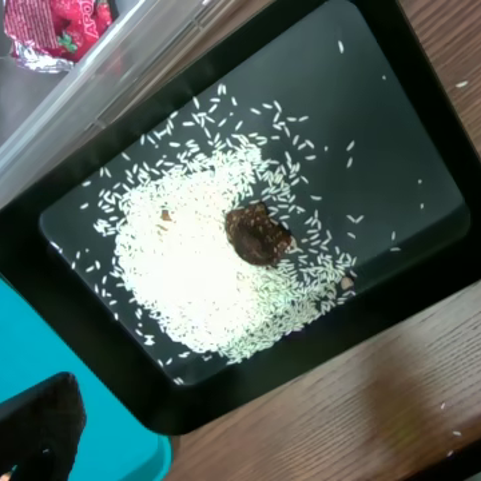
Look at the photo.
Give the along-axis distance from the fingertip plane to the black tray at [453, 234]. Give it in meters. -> Approximately 0.187 meters.
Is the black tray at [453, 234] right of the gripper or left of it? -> It's right for the black tray at [453, 234].
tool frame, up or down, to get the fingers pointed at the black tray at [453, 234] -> Go down.
